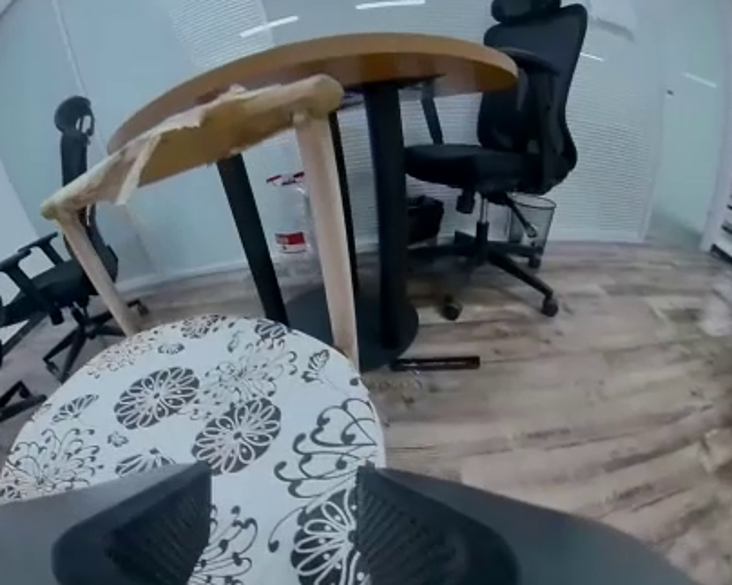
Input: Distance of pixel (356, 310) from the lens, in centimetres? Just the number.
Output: 106.8
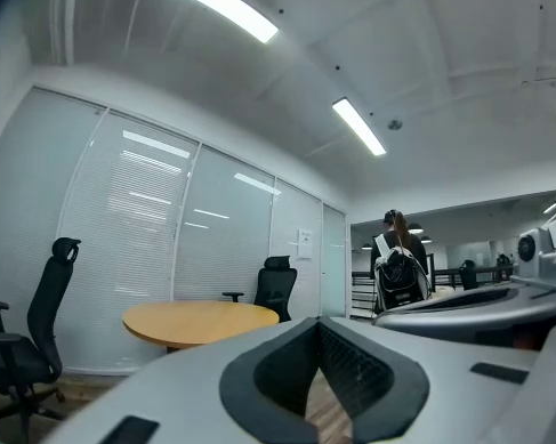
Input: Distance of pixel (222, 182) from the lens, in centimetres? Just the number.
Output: 197.7
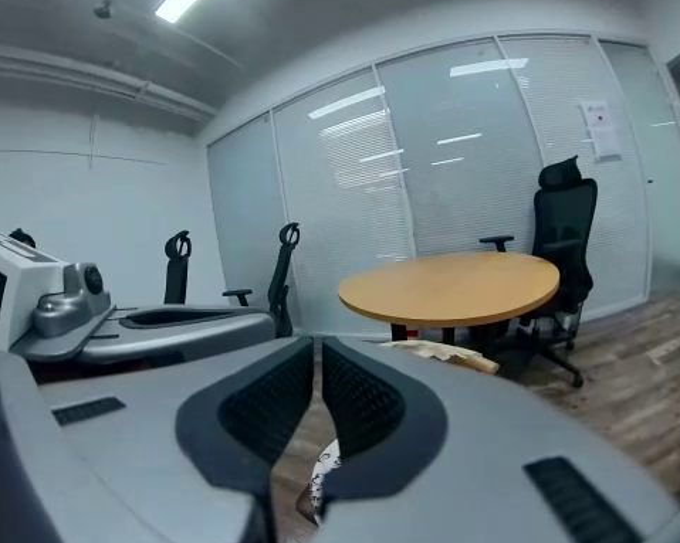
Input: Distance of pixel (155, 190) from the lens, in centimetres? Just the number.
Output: 172.3
